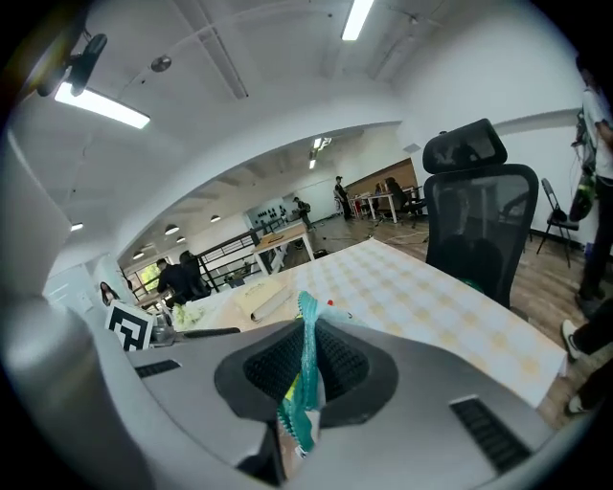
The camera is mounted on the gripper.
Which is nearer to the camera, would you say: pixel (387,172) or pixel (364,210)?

Pixel (387,172)

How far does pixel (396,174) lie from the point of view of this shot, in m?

3.13 meters

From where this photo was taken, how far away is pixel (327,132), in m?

2.20 meters

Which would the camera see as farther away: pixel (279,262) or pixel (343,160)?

Pixel (343,160)

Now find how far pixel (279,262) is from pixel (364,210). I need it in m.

3.53 meters

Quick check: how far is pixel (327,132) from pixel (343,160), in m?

3.02 meters

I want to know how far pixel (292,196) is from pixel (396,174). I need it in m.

3.36 meters

